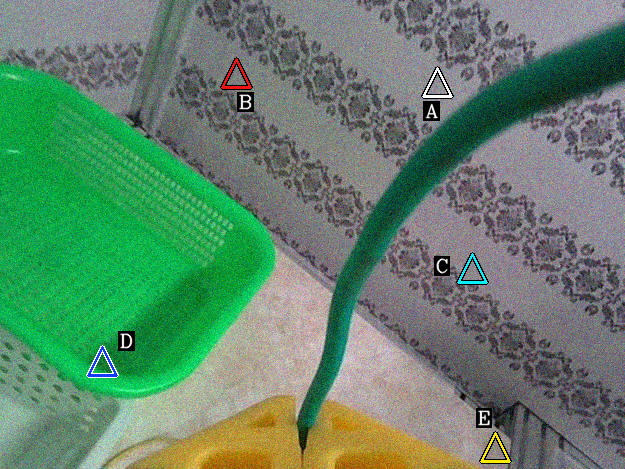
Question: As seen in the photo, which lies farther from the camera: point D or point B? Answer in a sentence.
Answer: Of point D and point B, the one farther from the camera is point B.

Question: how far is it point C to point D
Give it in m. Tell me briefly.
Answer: Straight-line distance, point C to point D: 0.463 metres.

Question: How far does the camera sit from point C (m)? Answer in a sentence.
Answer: The distance from the camera to point C is 0.634 metres.

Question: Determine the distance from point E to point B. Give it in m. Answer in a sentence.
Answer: The estimated distance from point B to point E is 0.613 metres.

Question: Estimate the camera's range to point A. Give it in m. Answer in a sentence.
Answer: From the viewpoint of this photo, point A is 0.568 metres away.

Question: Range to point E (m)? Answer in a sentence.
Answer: Point E is at a depth of 0.588 metres.

